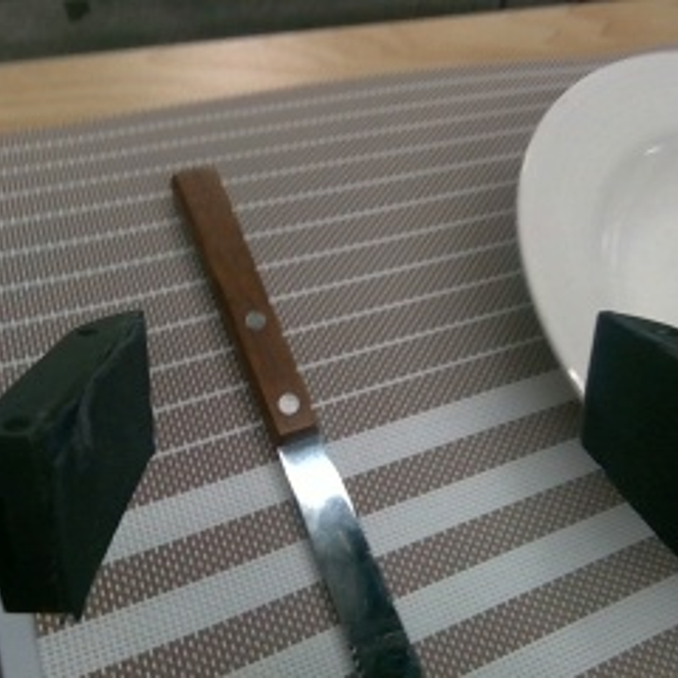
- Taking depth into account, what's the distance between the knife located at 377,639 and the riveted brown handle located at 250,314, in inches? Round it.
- 4 in
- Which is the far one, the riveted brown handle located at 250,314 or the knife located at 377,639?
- the riveted brown handle
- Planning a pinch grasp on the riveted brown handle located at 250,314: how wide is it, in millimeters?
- 15 mm
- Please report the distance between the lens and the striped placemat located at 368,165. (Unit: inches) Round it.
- 9 in
